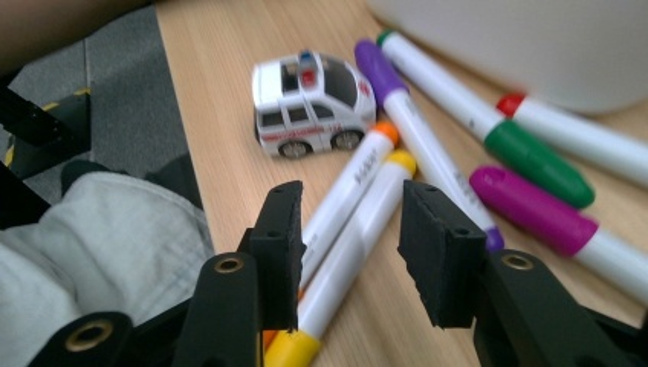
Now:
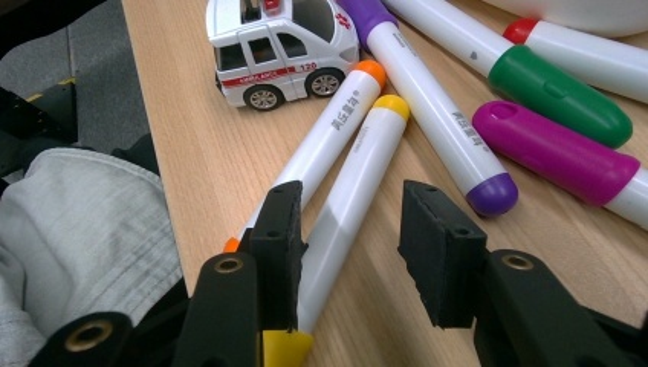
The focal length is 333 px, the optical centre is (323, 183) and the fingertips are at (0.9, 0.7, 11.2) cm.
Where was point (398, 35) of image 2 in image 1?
[409, 103]
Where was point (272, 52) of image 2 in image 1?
[306, 116]
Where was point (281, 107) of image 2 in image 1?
[309, 157]
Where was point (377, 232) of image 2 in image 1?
[384, 262]
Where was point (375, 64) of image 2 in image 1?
[389, 126]
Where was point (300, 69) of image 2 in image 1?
[328, 130]
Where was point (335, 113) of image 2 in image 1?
[356, 168]
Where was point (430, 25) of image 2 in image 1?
[436, 93]
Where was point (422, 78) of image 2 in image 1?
[429, 141]
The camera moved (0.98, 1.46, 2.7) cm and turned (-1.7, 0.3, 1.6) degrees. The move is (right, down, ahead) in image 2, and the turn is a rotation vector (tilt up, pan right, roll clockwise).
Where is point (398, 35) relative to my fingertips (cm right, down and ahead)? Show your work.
Same point in image 1: (409, 103)
Lens distortion: small
Without the rotation = (409, 103) rotated by (1.7, -0.3, -1.6) degrees = (405, 90)
Parallax in y = 90 − 35 = 55 px
Pixels from centre = 90 − 183 = -93 px
Depth = (focal length × move down − pixels from centre × move ahead) / parallax = (333 × 1.46 − (-93) × 2.7) / 55 = (486.18 − (-251.1)) / 55 = 737.28 / 55 = 13.4 cm
Right of the camera = (x − centre x) × depth / focal length = (398 − 323) × 13.4 / 333 = 3.0 cm
Down from the camera = (y − centre y) × depth / focal length = (35 − 183) × 13.4 / 333 = -6.0 cm
Offset = (right, down, depth) − fingertips = (3.0, -6.0, 13.4) − (0.9, 0.7, 11.2) = (2.1, -6.7, 2.2) cm
Between the fingers? no
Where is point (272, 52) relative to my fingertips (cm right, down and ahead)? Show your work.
Same point in image 1: (306, 116)
Lens distortion: small
Without the rotation = (306, 116) rotated by (1.7, -0.3, -1.6) degrees = (302, 106)
Parallax in y = 106 − 52 = 54 px
Pixels from centre = 106 − 183 = -77 px
Depth = (focal length × move down − pixels from centre × move ahead) / parallax = (333 × 1.46 − (-77) × 2.7) / 54 = (486.18 − (-207.9)) / 54 = 694.08 / 54 = 12.9 cm
Right of the camera = (x − centre x) × depth / focal length = (272 − 323) × 12.9 / 333 = -2.0 cm
Down from the camera = (y − centre y) × depth / focal length = (52 − 183) × 12.9 / 333 = -5.1 cm
Offset = (right, down, depth) − fingertips = (-2.0, -5.1, 12.9) − (0.9, 0.7, 11.2) = (-2.9, -5.8, 1.7) cm
Between the fingers? no
